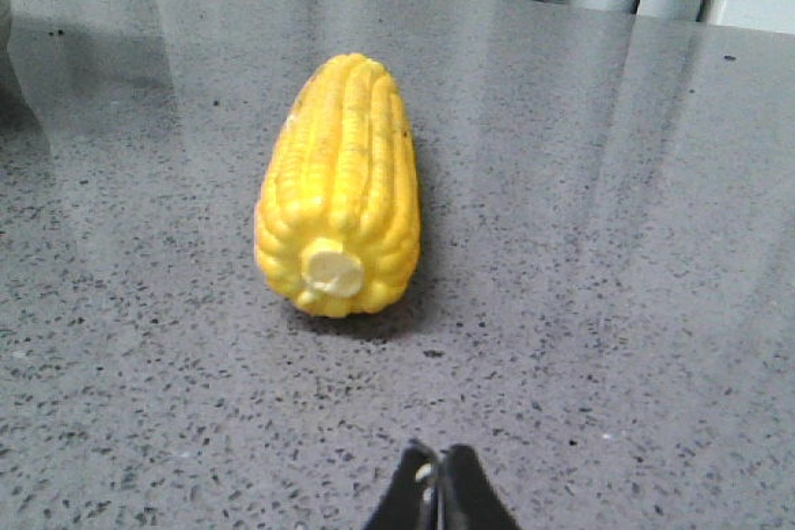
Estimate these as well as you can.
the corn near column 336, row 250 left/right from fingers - 3 cm left
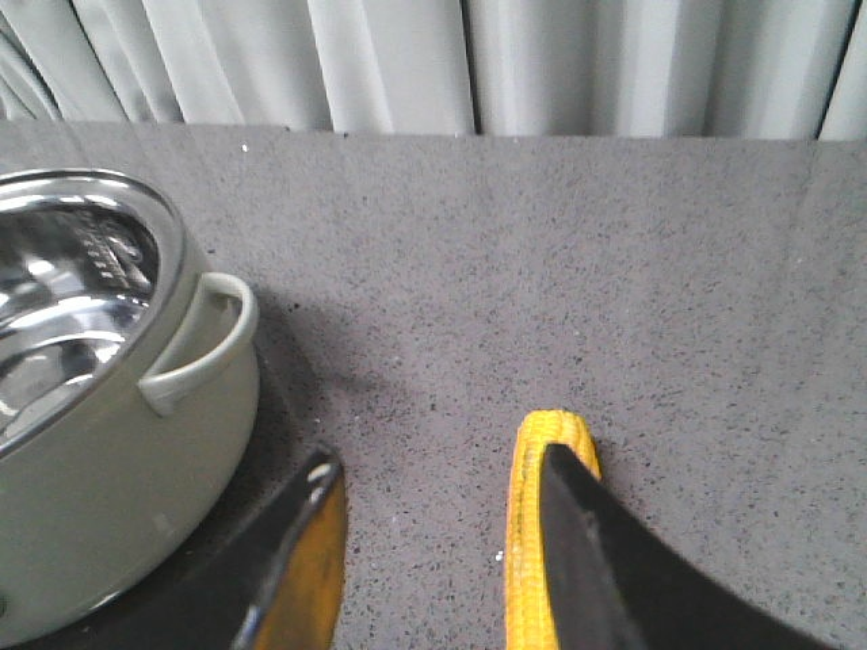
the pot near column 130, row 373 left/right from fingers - 13 cm left
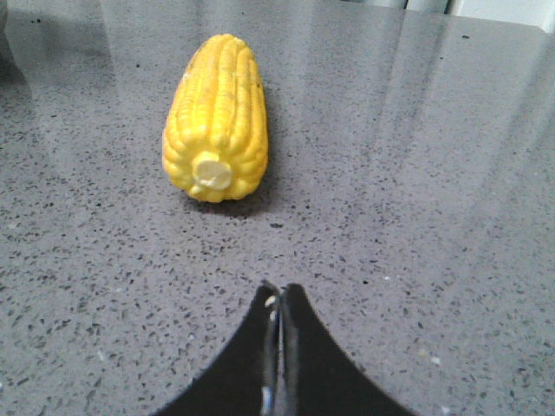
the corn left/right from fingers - 3 cm left
